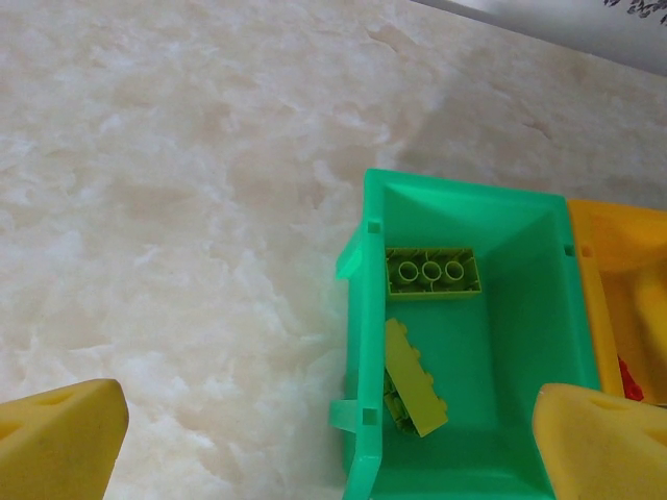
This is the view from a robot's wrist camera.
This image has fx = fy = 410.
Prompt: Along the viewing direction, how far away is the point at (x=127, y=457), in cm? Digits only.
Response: 22

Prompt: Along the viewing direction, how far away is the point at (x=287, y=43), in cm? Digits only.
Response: 35

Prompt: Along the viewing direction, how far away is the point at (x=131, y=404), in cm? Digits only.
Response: 23

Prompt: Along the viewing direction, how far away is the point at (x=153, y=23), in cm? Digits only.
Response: 33

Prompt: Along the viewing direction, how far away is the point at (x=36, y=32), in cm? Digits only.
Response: 31

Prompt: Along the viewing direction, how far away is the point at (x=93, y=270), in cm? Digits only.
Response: 25

